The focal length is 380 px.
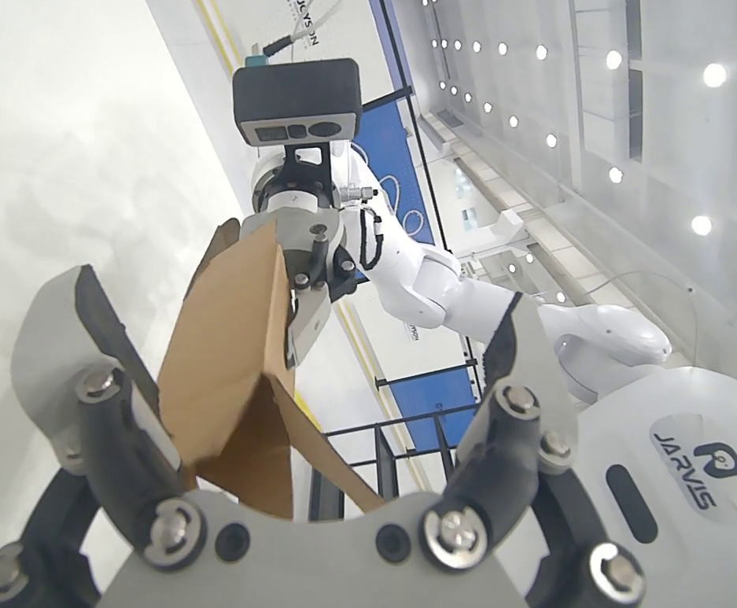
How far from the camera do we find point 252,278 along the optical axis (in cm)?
18.6

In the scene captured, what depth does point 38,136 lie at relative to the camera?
0.263 metres

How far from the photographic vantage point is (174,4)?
6.141 ft

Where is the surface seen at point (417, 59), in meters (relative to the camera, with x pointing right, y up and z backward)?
(0.831, 4.041, -6.032)

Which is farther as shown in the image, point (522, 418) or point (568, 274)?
point (568, 274)

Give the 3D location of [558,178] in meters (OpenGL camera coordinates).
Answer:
(2.653, 1.765, -5.456)

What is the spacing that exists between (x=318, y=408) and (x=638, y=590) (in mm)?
2569

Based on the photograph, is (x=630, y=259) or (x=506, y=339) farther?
(x=630, y=259)

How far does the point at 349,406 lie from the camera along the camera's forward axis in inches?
124.14

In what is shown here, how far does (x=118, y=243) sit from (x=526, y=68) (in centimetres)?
613.6

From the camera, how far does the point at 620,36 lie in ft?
12.035

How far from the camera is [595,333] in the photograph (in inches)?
21.49

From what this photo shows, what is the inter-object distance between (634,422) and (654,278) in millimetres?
4844

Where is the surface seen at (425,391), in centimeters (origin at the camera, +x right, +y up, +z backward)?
(58.4, -91.0, -411.6)

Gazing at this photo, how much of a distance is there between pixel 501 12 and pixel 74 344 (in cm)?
667.6

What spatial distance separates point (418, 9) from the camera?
5657 millimetres

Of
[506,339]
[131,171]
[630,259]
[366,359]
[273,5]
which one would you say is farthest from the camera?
[630,259]

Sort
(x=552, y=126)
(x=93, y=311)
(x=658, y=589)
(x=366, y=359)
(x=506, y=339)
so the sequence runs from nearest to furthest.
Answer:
(x=93, y=311) < (x=506, y=339) < (x=658, y=589) < (x=366, y=359) < (x=552, y=126)

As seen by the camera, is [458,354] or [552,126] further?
[552,126]

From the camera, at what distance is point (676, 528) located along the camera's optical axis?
317mm

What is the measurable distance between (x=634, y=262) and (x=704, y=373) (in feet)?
16.160

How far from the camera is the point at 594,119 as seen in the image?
14.495 ft

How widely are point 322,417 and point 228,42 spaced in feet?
8.953
